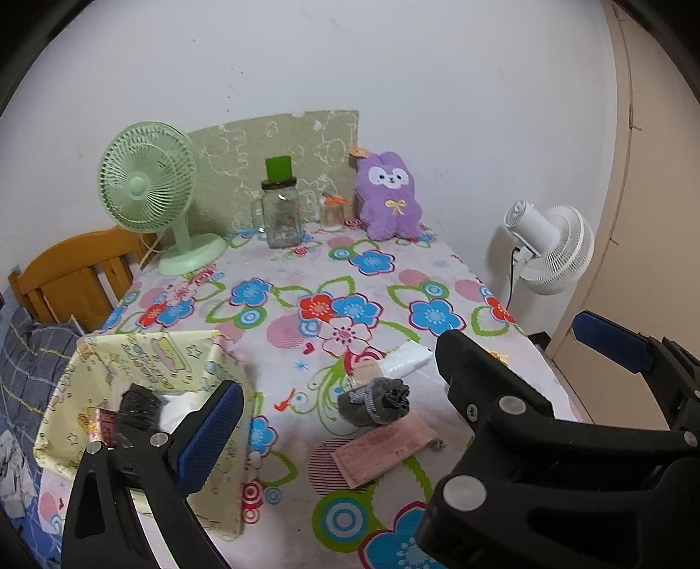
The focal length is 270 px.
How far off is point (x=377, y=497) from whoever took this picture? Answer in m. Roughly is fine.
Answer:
I'd estimate 0.18 m.
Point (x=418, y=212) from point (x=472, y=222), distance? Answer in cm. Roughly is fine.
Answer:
29 cm
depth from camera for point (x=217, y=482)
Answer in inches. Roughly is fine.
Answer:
About 5 in from the camera.
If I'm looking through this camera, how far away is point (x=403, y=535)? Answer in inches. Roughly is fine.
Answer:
I'd say 6 in.
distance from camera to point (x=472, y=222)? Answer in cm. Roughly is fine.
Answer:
Estimated at 74 cm.
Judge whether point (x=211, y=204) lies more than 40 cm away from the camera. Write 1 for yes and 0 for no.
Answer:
1
